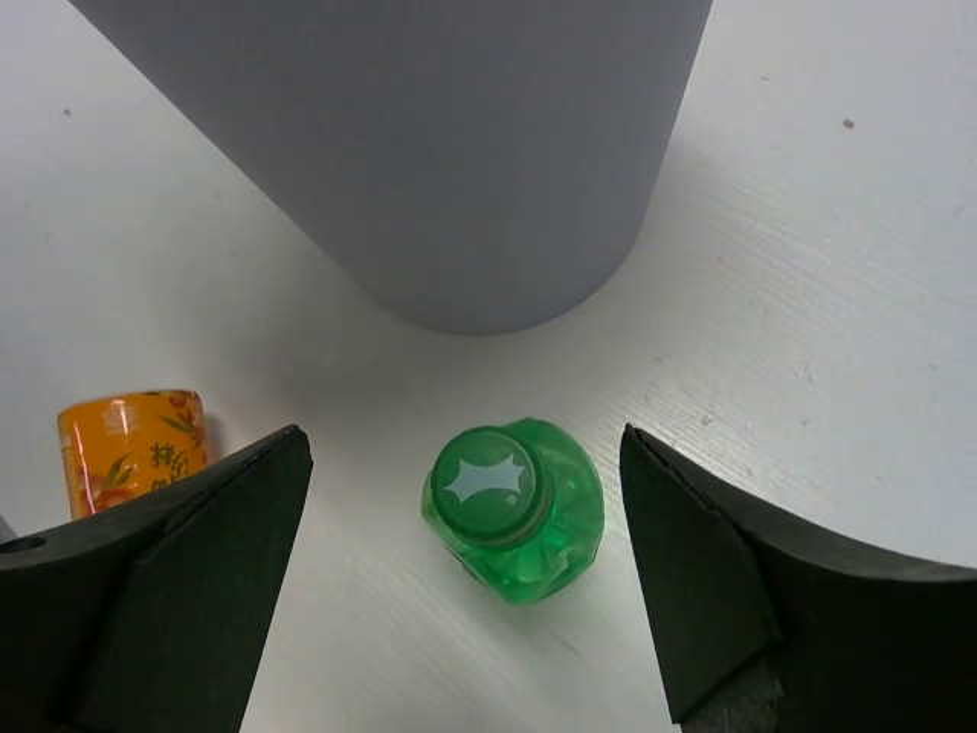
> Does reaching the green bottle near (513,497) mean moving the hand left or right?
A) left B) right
B
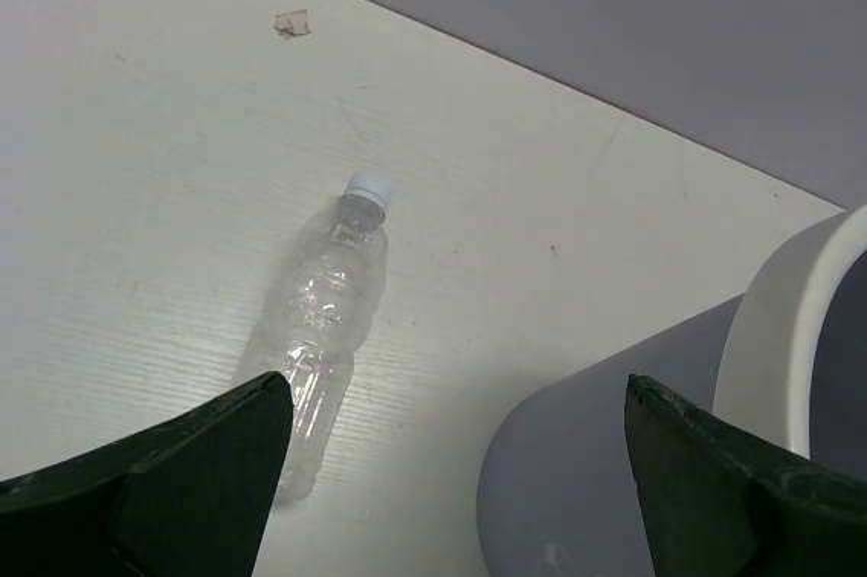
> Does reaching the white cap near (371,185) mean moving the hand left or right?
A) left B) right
A
